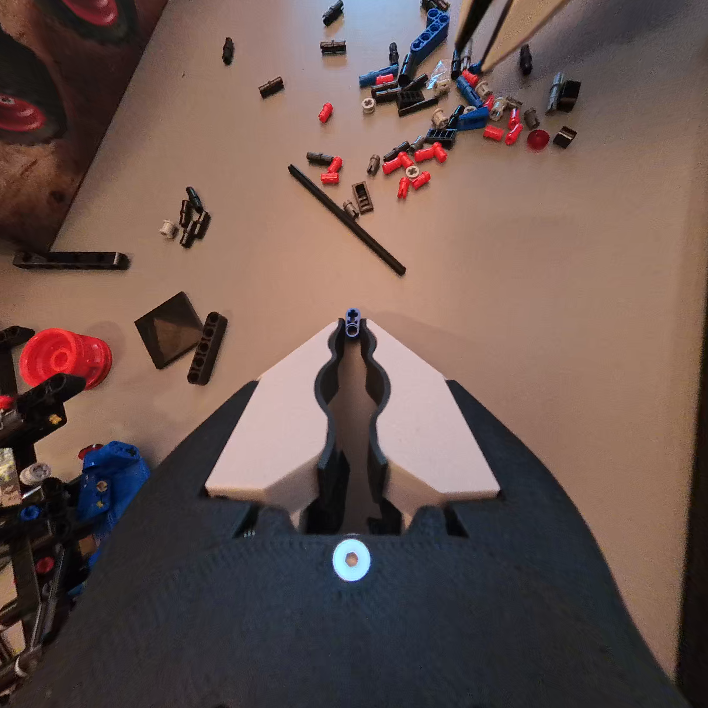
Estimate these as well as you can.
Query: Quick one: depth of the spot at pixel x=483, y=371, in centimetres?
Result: 14.5 centimetres.
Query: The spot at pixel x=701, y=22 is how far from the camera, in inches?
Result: 6.6 inches.
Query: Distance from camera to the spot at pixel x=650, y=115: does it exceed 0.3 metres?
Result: No.
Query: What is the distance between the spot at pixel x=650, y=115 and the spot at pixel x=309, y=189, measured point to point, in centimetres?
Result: 18.9 centimetres.
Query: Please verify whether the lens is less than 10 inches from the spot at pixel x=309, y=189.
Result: Yes.
